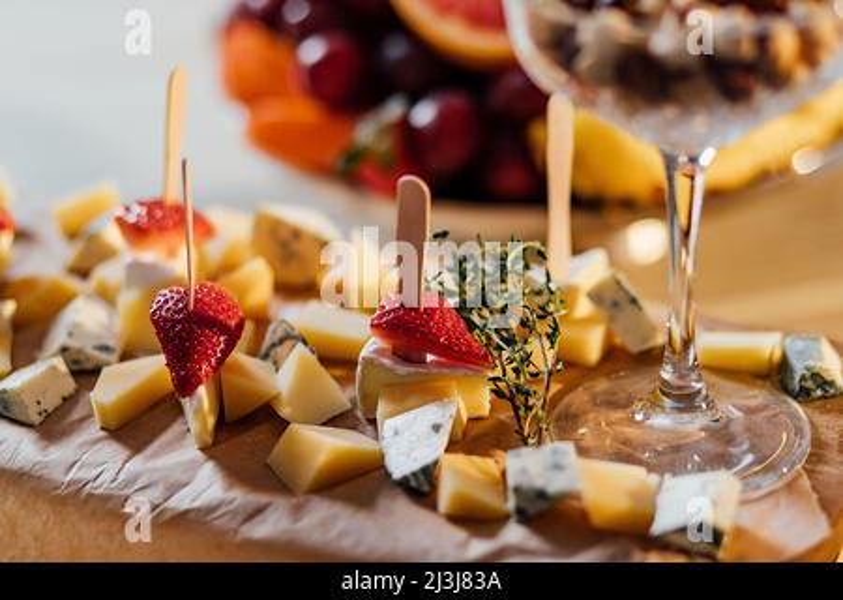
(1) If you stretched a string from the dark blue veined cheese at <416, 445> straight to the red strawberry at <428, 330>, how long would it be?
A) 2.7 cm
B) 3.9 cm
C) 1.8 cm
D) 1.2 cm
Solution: B
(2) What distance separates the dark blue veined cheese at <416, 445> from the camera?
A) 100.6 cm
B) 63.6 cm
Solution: B
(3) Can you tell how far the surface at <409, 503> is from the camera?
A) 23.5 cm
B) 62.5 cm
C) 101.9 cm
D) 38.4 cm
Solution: B
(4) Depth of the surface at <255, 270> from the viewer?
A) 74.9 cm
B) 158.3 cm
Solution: A
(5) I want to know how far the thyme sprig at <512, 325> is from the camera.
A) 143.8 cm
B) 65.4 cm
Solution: B
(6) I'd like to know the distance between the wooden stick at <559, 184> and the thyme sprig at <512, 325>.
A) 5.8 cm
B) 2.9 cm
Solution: A
